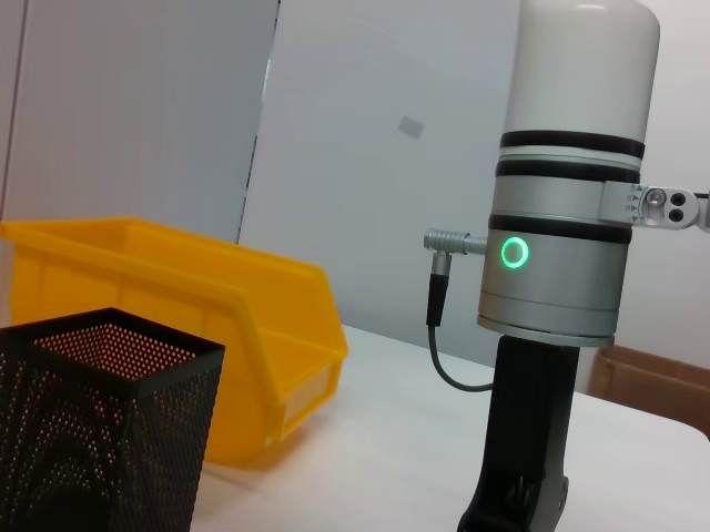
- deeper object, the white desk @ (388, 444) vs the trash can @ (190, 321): the white desk
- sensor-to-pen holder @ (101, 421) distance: 0.275 metres
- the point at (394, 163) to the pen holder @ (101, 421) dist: 0.684 metres
